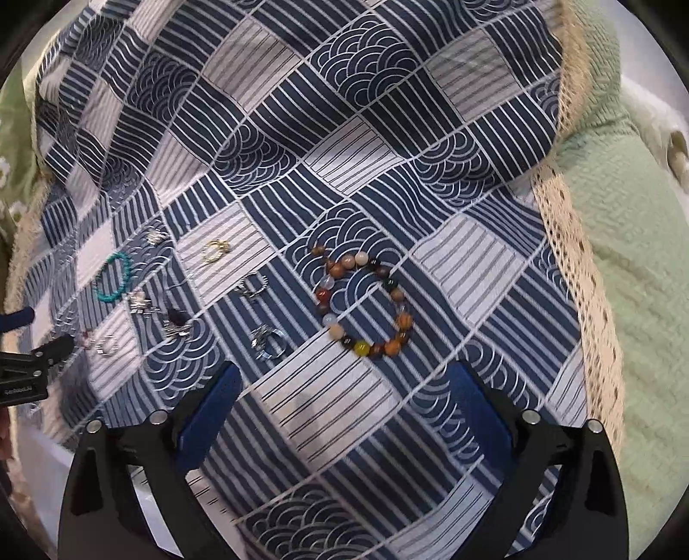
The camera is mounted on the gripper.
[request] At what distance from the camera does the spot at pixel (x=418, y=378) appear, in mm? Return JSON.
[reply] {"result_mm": 161}
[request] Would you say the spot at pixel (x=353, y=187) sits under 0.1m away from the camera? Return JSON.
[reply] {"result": false}
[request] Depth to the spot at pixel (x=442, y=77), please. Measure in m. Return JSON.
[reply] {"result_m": 0.166}
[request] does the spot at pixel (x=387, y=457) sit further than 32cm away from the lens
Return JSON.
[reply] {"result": false}
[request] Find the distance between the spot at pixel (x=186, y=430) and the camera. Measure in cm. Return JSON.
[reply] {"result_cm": 6.1}
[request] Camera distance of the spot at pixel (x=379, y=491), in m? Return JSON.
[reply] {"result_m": 0.132}
